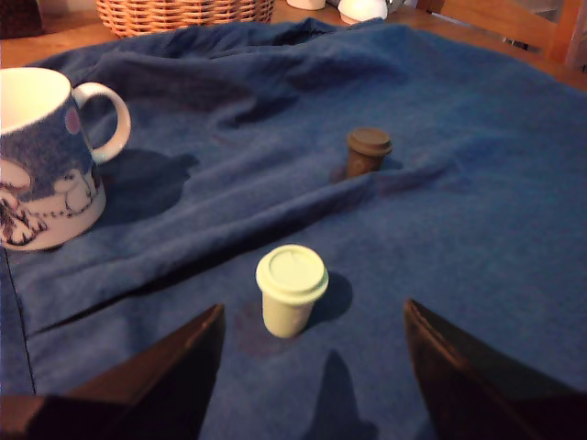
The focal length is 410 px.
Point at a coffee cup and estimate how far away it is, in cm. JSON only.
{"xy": [46, 156], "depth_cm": 22.0}
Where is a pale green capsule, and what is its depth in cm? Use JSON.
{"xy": [292, 289], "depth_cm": 19.6}
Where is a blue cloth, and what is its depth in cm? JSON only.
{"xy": [459, 229], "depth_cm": 30.5}
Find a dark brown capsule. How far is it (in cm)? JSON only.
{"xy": [368, 151], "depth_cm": 31.0}
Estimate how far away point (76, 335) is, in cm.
20.7
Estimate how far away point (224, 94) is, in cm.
37.9
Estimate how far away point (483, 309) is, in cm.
25.1
